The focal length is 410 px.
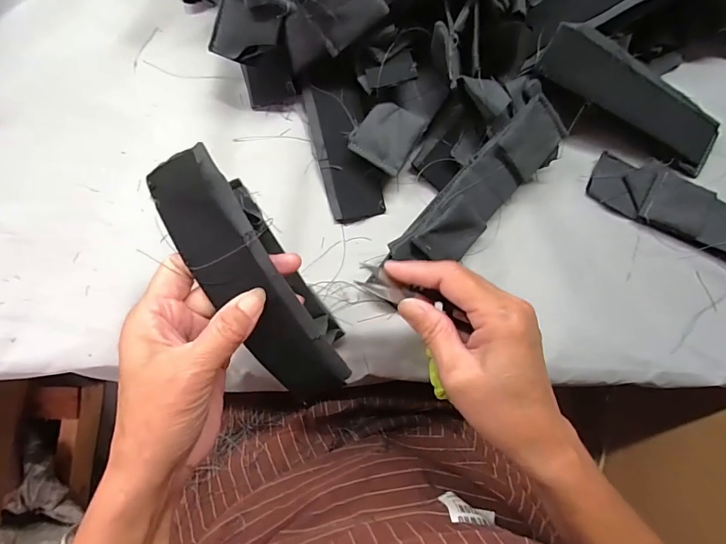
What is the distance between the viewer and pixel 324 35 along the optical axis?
0.304 meters

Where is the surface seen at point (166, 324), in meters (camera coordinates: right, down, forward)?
(-0.106, 0.028, 0.222)

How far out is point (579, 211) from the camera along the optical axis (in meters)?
0.361

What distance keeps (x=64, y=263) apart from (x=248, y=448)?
0.210m

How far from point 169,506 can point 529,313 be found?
9.18 inches

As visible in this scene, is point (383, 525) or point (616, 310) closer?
point (383, 525)

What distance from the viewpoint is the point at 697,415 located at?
17.22 inches

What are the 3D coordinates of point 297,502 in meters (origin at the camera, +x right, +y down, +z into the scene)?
(-0.050, 0.176, 0.314)

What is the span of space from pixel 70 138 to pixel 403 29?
277 mm

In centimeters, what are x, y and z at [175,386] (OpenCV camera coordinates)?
(-9.1, 5.6, 20.1)

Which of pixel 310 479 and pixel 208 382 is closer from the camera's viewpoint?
pixel 208 382

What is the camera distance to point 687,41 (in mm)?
376

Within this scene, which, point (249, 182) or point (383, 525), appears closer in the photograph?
point (383, 525)

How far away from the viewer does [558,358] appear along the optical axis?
0.350 m

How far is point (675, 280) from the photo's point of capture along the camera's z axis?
36.2cm

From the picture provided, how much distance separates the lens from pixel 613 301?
35.7 cm

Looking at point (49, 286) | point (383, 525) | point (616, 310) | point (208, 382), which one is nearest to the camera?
point (208, 382)

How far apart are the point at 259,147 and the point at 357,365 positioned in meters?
0.198

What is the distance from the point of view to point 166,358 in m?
0.211

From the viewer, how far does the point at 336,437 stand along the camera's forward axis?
1.219ft

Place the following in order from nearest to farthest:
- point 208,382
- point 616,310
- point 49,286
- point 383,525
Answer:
point 208,382 → point 383,525 → point 49,286 → point 616,310

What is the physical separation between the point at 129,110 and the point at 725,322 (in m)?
0.545

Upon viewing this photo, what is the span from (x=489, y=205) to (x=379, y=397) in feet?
0.627
